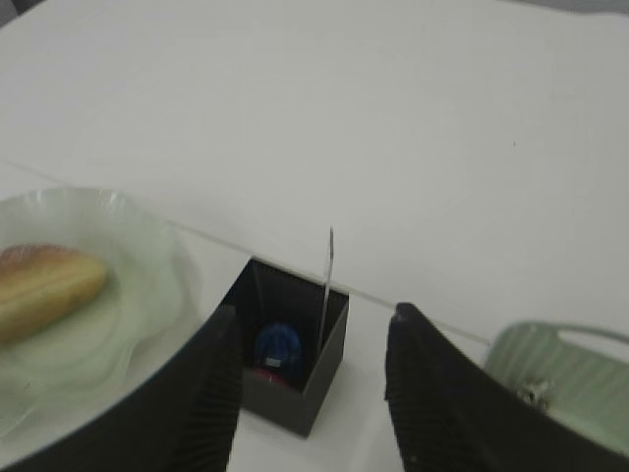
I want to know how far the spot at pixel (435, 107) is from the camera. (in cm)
roughly 59.2 centimeters

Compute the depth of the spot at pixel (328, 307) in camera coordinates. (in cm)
roughly 32.4 centimeters

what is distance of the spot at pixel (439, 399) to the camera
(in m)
roughly 0.079 meters

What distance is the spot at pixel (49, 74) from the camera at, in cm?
roughly 64.6 centimeters

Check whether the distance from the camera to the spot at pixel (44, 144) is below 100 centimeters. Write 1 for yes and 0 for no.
1

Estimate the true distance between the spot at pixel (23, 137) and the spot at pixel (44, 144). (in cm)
roughly 3.2 centimeters

